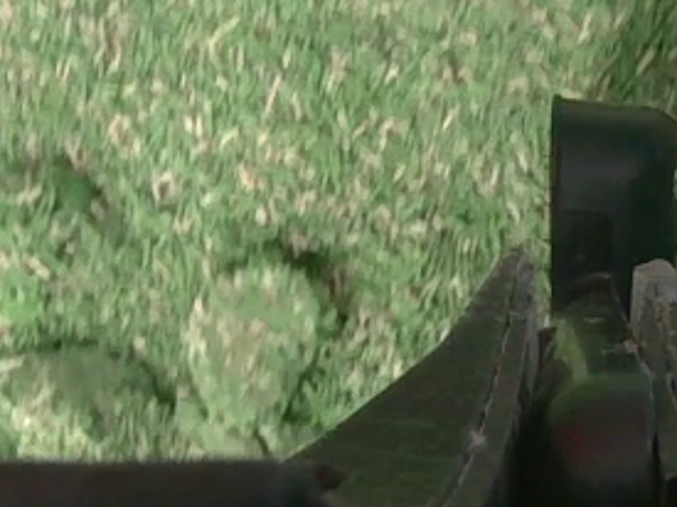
Q1. Need depth of pixel (230, 360) from the camera.
a: 14.7 cm
b: 31.6 cm
A1. b

Q2. Tell me the distance from the camera to the black slotted scoop at (616, 178).
a: 8.1 cm
b: 19.9 cm
c: 12.7 cm
A2. b

Q3. How far away from the viewer does pixel (545, 385) sit?
a: 19.7 cm
b: 34.5 cm
c: 11.3 cm
A3. c

Q4. What distance separates pixel (210, 72) from the camera?
a: 56.4 cm
b: 32.8 cm
A4. b

Q5. What's the range from the camera to pixel (380, 267)?
a: 50.5 cm
b: 80.7 cm
c: 31.6 cm
d: 128.8 cm
A5. c

Q6. does pixel (225, 1) exceed 70 cm in distance from the camera
a: No
b: Yes
A6. a

Q7. Give me the range from the camera to pixel (353, 299).
a: 22.0 cm
b: 31.7 cm
c: 15.3 cm
A7. b

